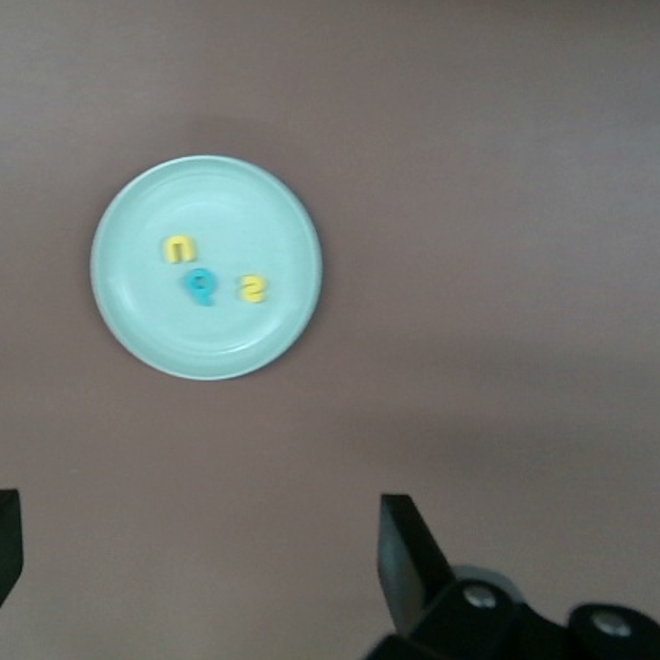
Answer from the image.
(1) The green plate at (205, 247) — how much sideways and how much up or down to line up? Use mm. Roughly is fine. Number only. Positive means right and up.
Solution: (-22, +49)
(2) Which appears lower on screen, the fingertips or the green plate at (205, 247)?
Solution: the fingertips
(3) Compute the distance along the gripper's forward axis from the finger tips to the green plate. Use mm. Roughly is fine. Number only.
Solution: 395
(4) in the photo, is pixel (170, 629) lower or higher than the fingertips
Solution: lower
